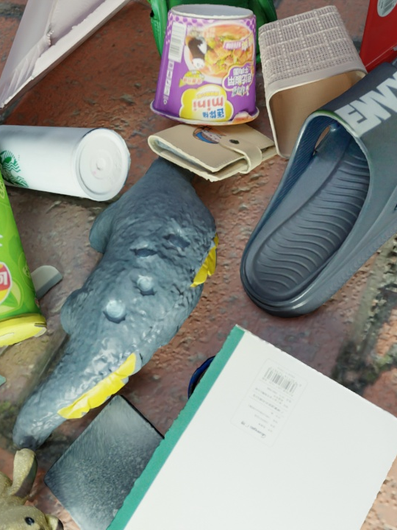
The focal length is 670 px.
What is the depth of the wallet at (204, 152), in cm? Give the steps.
Opposite edges: (151, 150), (276, 149)
Real span ≈ 11.9 cm
Span in pixels = √((276 − 151)² + (150 − 149)²) = 125 px
Depth = focal length × real span / span in pixels = 670 × 11.9 / 125 = 63.8 cm
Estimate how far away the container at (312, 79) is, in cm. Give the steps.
Opposite edges: (260, 28), (294, 147)
Real span ≈ 11.8 cm
Span in pixels = √((294 − 260)² + (147 − 28)²) = 124 px
Depth = focal length × real span / span in pixels = 670 × 11.8 / 124 = 63.8 cm
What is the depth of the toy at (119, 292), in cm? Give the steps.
Opposite edges: (175, 166), (34, 450)
Real span ≈ 28.4 cm
Span in pixels = √((175 − 34)² + (450 − 166)²) = 317 px
Depth = focal length × real span / span in pixels = 670 × 28.4 / 317 = 60.0 cm
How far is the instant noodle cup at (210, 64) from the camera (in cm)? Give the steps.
Opposite edges: (204, 4), (204, 125)
Real span ≈ 11.9 cm
Span in pixels = 125 − 4 = 121 px
Depth = focal length × real span / span in pixels = 670 × 11.9 / 121 = 65.9 cm
